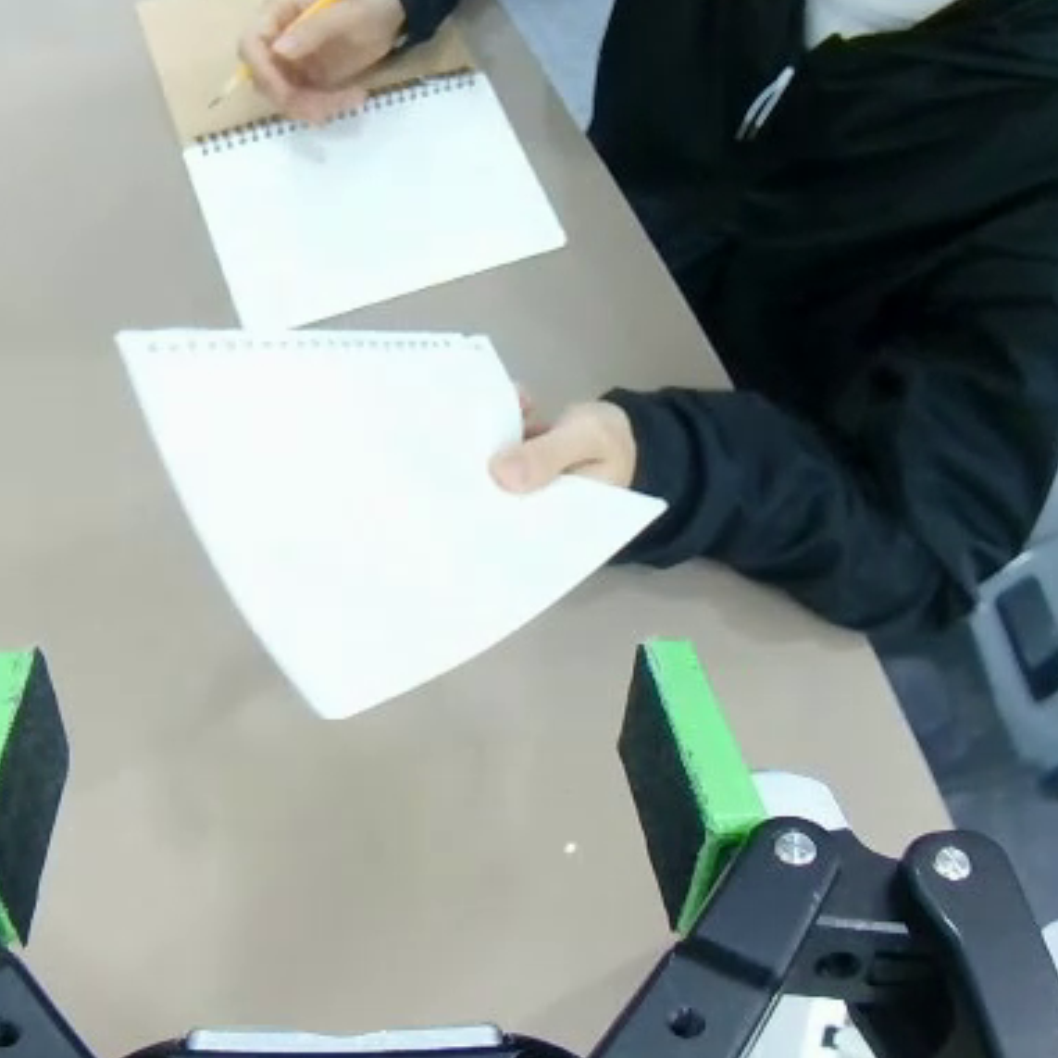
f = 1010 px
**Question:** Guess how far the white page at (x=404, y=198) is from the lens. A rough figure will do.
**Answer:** approx. 62 centimeters

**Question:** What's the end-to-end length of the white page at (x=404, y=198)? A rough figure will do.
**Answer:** approx. 20 centimeters

